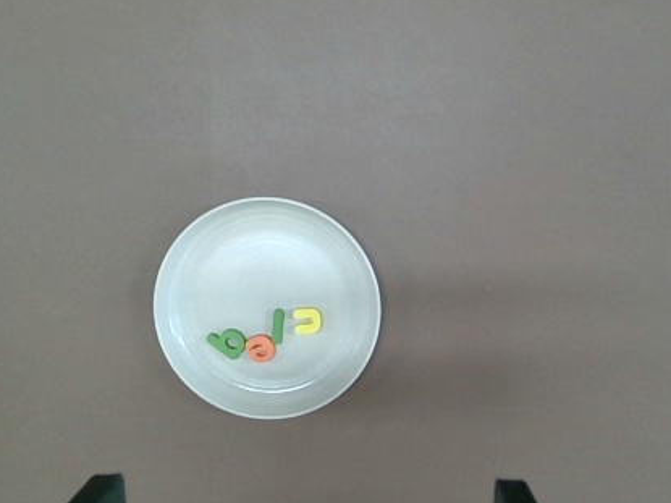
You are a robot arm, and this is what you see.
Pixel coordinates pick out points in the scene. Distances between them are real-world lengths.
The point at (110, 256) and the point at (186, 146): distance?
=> The point at (110, 256) and the point at (186, 146) are 4.8 in apart.
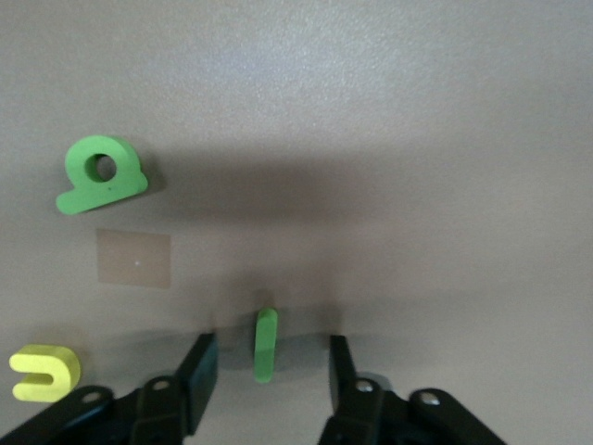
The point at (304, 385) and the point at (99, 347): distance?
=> The point at (304, 385) and the point at (99, 347) are 3.7 in apart.
